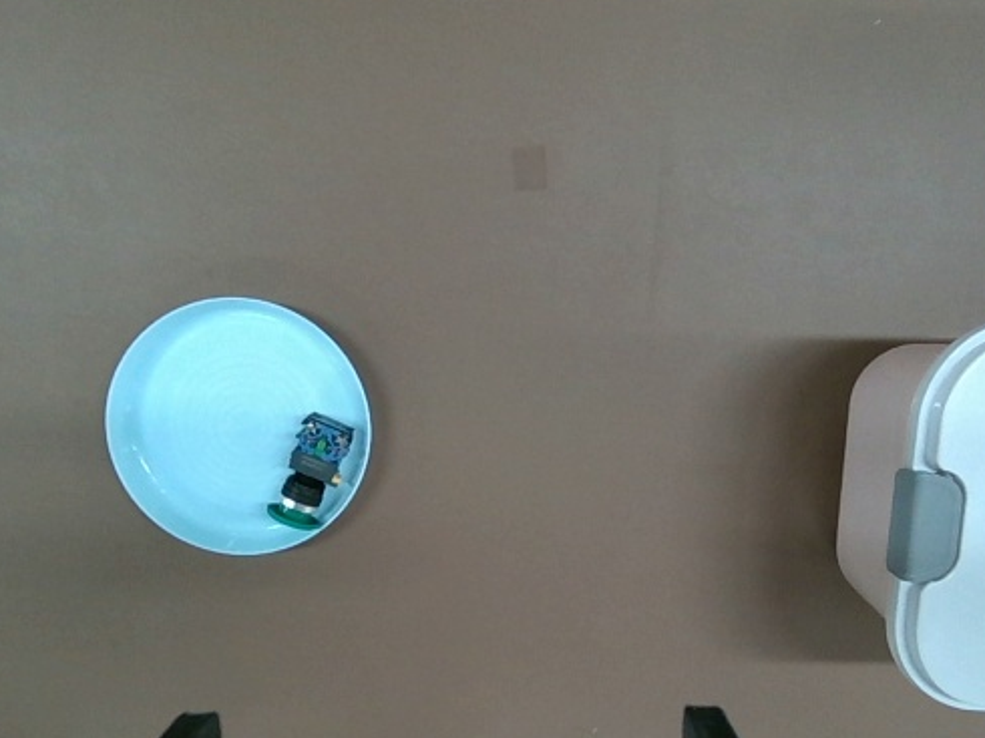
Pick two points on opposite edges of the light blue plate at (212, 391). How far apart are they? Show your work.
True size: about 18.4 cm
Opposite edges: (144, 332), (331, 519)
Apparent size = sqrt((331 - 144)^2 + (519 - 332)^2) = 264 px
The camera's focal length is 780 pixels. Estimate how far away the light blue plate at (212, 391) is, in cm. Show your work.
Depth = focal length * true size / apparent size = 780 * 18.4 / 264 = 54.4 cm
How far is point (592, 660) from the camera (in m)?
0.610
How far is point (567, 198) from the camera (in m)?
0.547
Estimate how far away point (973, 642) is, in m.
0.451
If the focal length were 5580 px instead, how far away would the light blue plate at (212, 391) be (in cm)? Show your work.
Depth = focal length * true size / apparent size = 5580 * 18.4 / 264 = 388.9 cm
